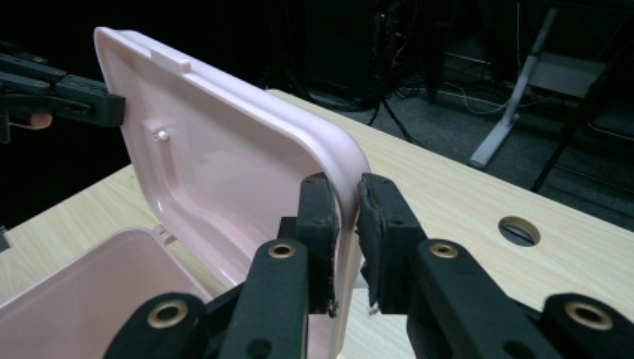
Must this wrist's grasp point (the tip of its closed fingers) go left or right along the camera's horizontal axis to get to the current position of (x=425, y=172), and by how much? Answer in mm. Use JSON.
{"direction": "right", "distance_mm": 162}

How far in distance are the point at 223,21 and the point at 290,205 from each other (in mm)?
1529

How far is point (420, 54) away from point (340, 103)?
1.763 ft

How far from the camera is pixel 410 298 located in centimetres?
7.7

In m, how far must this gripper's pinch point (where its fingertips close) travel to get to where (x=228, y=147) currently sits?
0.11

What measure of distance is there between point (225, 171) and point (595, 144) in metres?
1.89

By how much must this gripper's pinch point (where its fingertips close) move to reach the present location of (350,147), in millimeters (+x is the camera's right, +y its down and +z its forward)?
(3, -20, 3)

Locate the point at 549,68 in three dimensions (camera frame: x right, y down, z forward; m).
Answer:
(0.982, -0.470, 1.351)

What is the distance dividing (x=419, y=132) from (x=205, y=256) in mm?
1556

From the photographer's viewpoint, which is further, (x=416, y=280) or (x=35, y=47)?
(x=35, y=47)

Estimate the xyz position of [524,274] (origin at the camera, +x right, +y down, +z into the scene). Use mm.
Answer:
(243, 110, 375)

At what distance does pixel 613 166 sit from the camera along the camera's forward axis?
138.8cm

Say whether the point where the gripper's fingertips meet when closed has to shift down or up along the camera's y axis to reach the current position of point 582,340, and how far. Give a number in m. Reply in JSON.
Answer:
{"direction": "down", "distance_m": 0.017}

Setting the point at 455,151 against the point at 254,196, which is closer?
the point at 254,196

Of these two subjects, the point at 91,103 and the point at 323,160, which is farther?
the point at 91,103

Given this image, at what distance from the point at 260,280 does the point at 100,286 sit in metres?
0.30

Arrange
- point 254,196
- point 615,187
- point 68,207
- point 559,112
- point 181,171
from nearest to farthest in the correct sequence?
point 254,196, point 181,171, point 68,207, point 615,187, point 559,112

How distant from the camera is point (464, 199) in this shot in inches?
18.21

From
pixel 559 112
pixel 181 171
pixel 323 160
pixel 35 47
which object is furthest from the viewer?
pixel 559 112

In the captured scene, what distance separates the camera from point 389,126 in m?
1.71

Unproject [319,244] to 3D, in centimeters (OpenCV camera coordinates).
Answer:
(0.1, 1.5, 7.8)

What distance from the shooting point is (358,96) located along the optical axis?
1.71 metres

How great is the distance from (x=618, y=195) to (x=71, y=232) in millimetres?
1744

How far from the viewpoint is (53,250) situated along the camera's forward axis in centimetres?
42.3

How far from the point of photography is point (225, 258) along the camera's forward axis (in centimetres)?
25.4

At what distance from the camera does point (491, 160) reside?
4.802 ft

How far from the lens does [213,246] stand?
262mm
